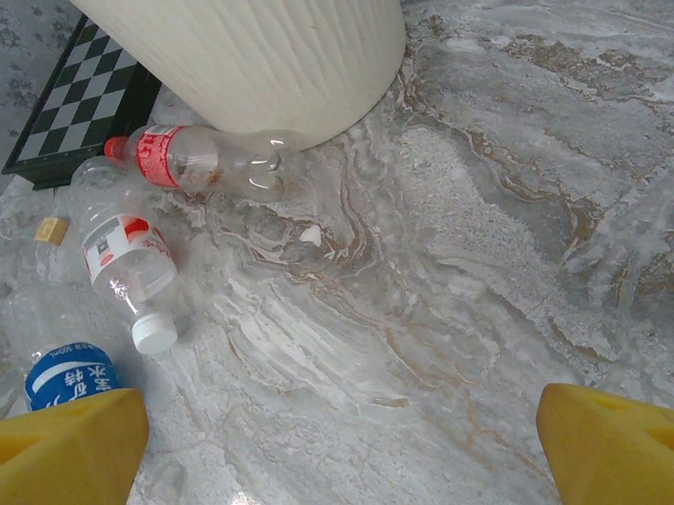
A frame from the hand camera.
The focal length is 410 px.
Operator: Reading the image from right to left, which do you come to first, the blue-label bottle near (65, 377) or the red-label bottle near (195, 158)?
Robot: The red-label bottle
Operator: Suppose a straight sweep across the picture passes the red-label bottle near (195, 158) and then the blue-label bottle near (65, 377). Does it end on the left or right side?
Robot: Left
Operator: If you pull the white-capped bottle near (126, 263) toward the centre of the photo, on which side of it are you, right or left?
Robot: Right
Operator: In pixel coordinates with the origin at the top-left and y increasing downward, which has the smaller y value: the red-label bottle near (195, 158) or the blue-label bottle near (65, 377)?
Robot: The red-label bottle
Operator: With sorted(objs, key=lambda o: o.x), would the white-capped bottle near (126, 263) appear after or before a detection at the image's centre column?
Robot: Before
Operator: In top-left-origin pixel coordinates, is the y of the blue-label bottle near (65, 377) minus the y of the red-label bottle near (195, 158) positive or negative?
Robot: Positive
